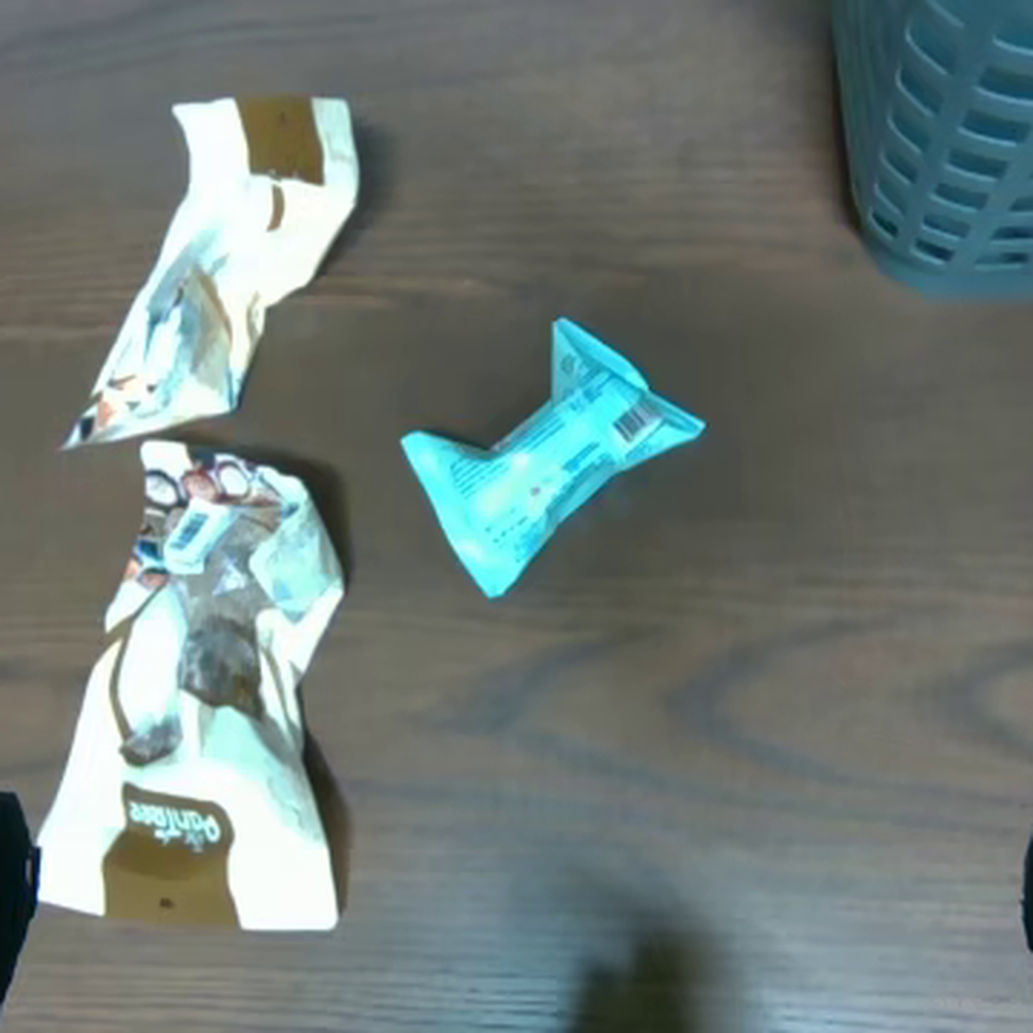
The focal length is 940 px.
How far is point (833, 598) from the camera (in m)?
0.417
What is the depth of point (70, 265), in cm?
54.8
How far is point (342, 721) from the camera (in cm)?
43.8
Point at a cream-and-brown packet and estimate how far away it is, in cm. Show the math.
Pixel: (182, 836)
Opposite edges: (187, 921), (195, 450)
Size in the image = sqrt((195 - 187)^2 + (921 - 450)^2) = 471 px
Physical size ≈ 21.8 cm
Depth = focal length * physical size / size in the image = 940 * 21.8 / 471 = 43.5 cm
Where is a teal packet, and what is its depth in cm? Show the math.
Pixel: (512, 489)
Opposite edges: (443, 523), (635, 368)
Size in the image = sqrt((635 - 443)^2 + (523 - 368)^2) = 247 px
Physical size ≈ 11.6 cm
Depth = focal length * physical size / size in the image = 940 * 11.6 / 247 = 44.1 cm
